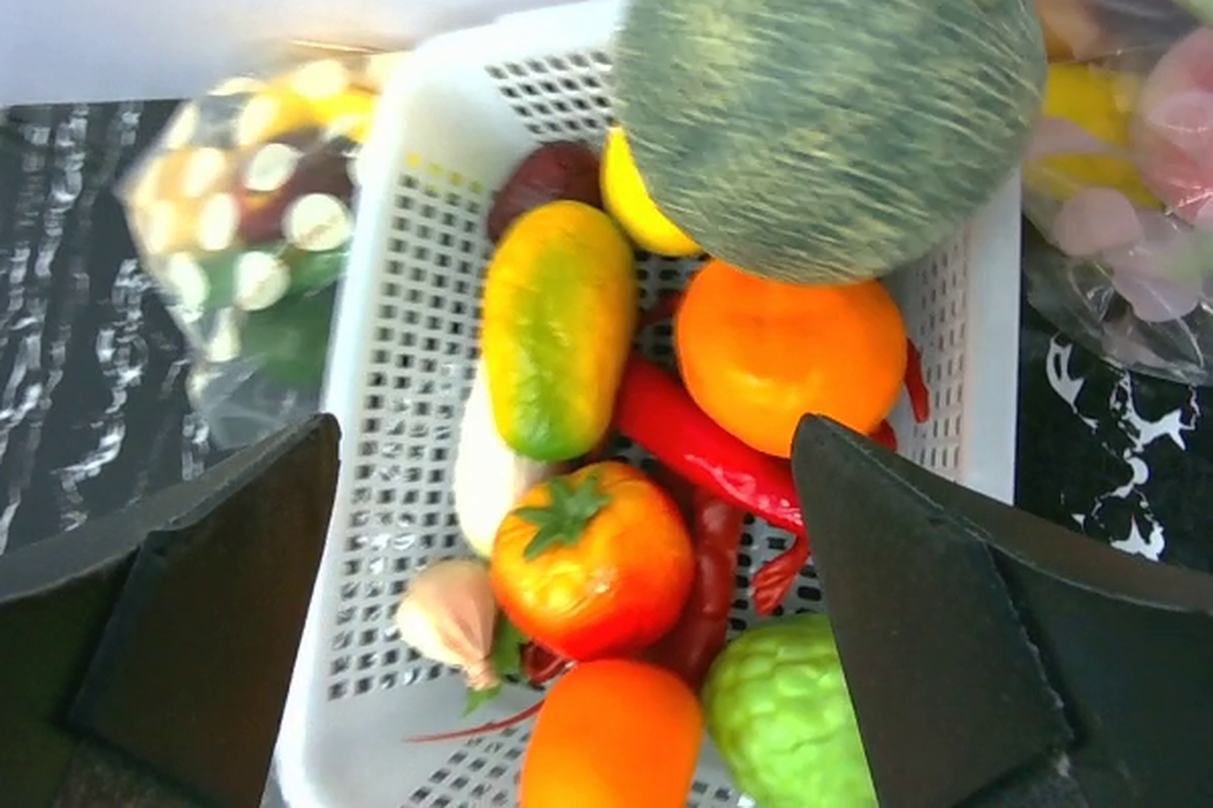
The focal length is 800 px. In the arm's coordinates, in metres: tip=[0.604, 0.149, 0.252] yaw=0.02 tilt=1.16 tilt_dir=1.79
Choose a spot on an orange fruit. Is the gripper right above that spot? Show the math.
Orange fruit: at (616, 736)
Spot straight below the gripper: (755, 479)
Error right in the picture ≈ -0.044 m
Error up in the picture ≈ -0.085 m
Picture right, in the arm's axes = (cos(yaw), sin(yaw)) = (cos(0.02), sin(0.02)) = (1.000, 0.020)
Picture up, in the arm's axes = (-sin(yaw), cos(yaw)) = (-0.020, 1.000)
Move = error right × picture right + error up × picture up = -0.044 × (1.000, 0.020) + (-0.085) × (-0.020, 1.000) = (-0.042, -0.086) m
Goal = tip + move = (0.604, 0.149) + (-0.042, -0.086) = (0.562, 0.063) m
Distance to move = √((-0.042)² + (-0.086)²) = 0.096 m
Lined up (within 0.02 m)? 0.096 ≥ 0.02, so no
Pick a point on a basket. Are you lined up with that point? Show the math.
Basket: at (513, 84)
Spot straight below the gripper: (755, 479)
Error right in the picture ≈ -0.096 m
Error up in the picture ≈ 0.182 m
Picture right, in the arm's axes = (cos(yaw), sin(yaw)) = (cos(0.02), sin(0.02)) = (1.000, 0.020)
Picture up, in the arm's axes = (-sin(yaw), cos(yaw)) = (-0.020, 1.000)
Move = error right × picture right + error up × picture up = -0.096 × (1.000, 0.020) + 0.182 × (-0.020, 1.000) = (-0.100, 0.180) m
Goal = tip + move = (0.604, 0.149) + (-0.100, 0.180) = (0.504, 0.329) m
Distance to move = √((-0.100)² + 0.180²) = 0.206 m
Lined up (within 0.02 m)? 0.206 ≥ 0.02, so no
